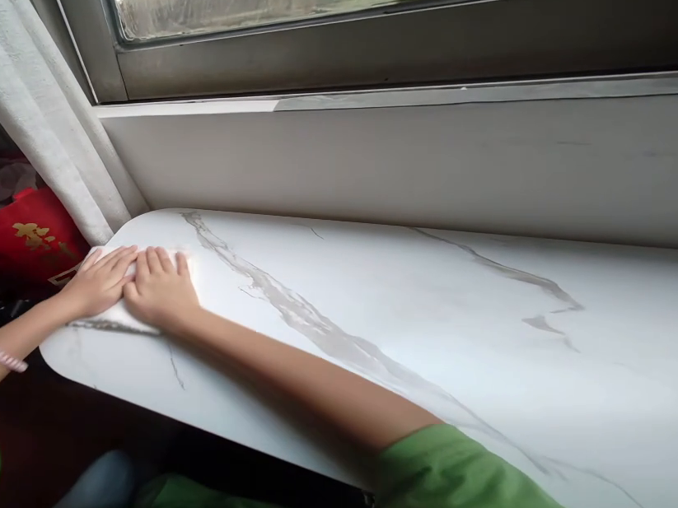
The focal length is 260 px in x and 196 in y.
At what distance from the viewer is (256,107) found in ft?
1.128

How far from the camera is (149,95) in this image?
36.7 centimetres

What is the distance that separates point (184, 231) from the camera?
0.393 m

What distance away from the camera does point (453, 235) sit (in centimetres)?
52.8

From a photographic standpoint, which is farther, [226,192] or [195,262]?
[226,192]

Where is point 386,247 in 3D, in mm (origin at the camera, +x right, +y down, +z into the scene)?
(58, -11, 476)

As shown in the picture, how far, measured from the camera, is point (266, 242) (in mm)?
419

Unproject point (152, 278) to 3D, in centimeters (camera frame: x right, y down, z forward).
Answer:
(-18.8, 3.6, 26.3)

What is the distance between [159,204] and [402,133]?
0.354 metres

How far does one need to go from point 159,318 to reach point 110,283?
8.8 cm

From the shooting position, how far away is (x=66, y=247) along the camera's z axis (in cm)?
29.4

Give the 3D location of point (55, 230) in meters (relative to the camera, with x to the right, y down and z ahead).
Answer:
(-0.378, -0.058, 0.262)

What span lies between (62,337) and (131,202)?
335 mm

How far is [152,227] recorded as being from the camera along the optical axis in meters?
0.381

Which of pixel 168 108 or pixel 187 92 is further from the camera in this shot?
pixel 187 92

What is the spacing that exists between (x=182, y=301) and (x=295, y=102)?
343mm

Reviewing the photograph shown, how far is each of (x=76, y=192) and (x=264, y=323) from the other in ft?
1.150

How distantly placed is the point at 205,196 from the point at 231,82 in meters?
0.213

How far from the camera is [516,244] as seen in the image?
21.44 inches

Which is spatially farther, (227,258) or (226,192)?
(226,192)

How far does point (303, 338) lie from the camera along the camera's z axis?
317 millimetres
